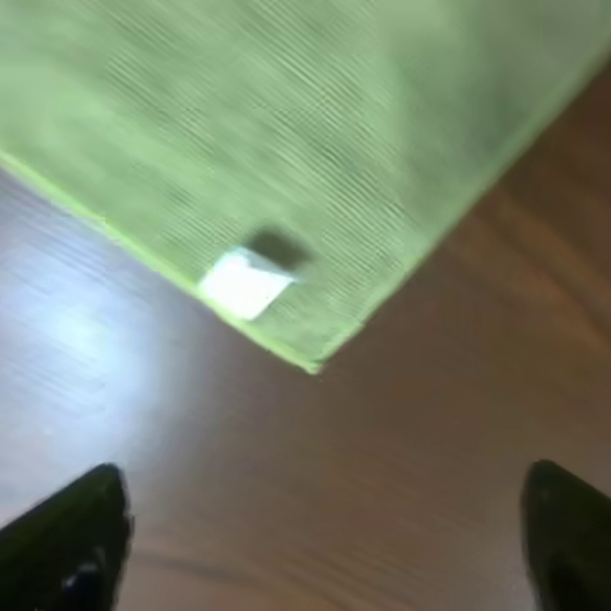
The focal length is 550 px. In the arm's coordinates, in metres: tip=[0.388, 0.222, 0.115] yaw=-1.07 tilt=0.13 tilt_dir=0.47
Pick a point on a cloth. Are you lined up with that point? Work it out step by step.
Cloth: pixel (309, 126)
Where the gripper would land: (318, 297)
Offset right in the image: about -0.003 m
Offset up in the image: about 0.063 m
Image right, in the arm's axes = (cos(yaw), sin(yaw)) = (cos(-1.07), sin(-1.07)) = (0.480, -0.877)
Image up, in the arm's axes = (-sin(yaw), cos(yaw)) = (0.877, 0.480)
Move = offset right * image right + offset up * image up = -0.003 * (0.480, -0.877) + 0.063 * (0.877, 0.480) = (0.054, 0.033) m
Goal = tip + move = (0.388, 0.222) + (0.054, 0.033) = (0.442, 0.255) m
Distance to move = sqrt(0.054^2 + 0.033^2) = 0.063 m
Lined up (within 0.02 m)? 0.063 >= 0.02, so no
